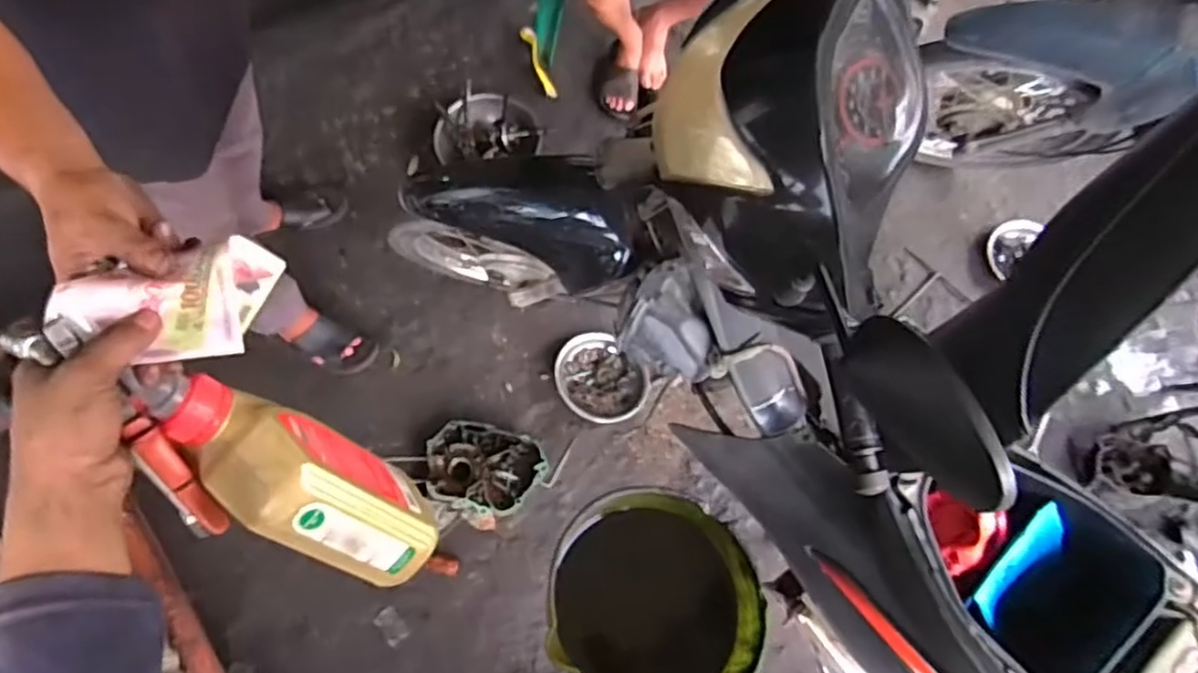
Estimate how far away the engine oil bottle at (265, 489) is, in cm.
49.5
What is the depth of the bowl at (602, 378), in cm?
162.2
